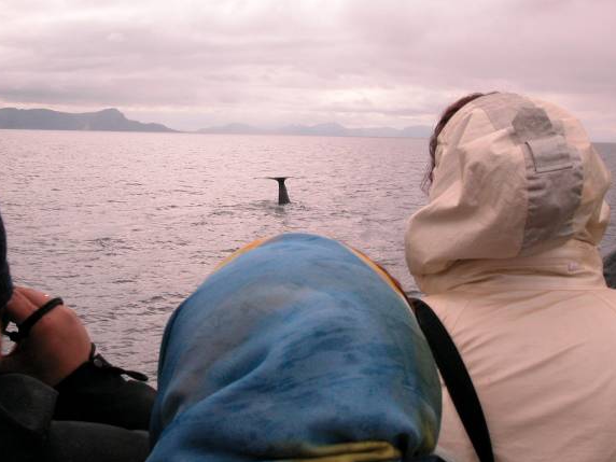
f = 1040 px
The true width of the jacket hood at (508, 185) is 0.26 m.
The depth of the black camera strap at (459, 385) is 1.29 m.
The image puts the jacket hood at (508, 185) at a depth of 1.28 m.
